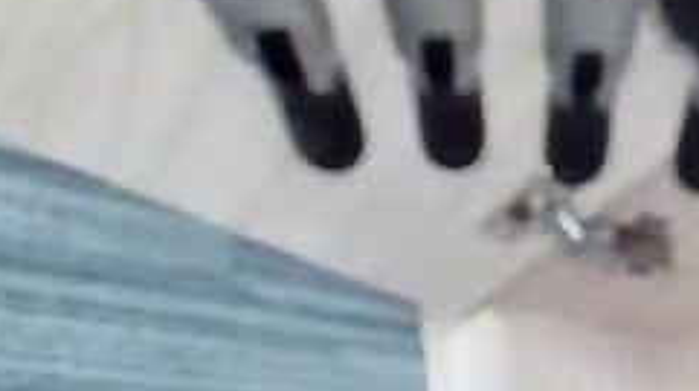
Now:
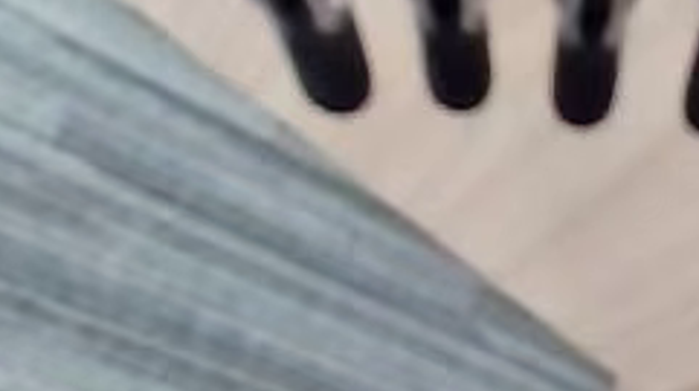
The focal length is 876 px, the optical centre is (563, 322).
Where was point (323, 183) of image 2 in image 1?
[2, 163]
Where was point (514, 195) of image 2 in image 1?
[220, 131]
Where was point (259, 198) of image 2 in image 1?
out of view
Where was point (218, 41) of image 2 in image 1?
out of view
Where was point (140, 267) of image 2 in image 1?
out of view
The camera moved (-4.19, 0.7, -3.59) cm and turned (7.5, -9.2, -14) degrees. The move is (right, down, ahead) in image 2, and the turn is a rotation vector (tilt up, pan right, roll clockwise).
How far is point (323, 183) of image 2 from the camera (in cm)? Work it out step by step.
Same point in image 1: (2, 163)
Lens distortion: small
Without the rotation = (2, 163) rotated by (-7.5, 9.2, 14) degrees = (227, 185)
Parallax in x = 227 - 323 = -96 px
Pixels from centre = 227 - 563 = -336 px
Depth = (focal length * move right - pixels from centre * move ahead) / parallax = (876 * (-4.19) - (-336) * (-3.59)) / (-96) = (-3670.44 - 1206.24) / (-96) = -4876.68 / (-96) = 50.8 cm
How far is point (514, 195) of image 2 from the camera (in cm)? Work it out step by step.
Same point in image 1: (220, 131)
Lens distortion: small
Without the rotation = (220, 131) rotated by (-7.5, 9.2, 14) degrees = (417, 198)
Parallax in x = 417 - 514 = -97 px
Pixels from centre = 417 - 563 = -146 px
Depth = (focal length * move right - pixels from centre * move ahead) / parallax = (876 * (-4.19) - (-146) * (-3.59)) / (-97) = (-3670.44 - 524.14) / (-97) = -4194.58 / (-97) = 43.2 cm
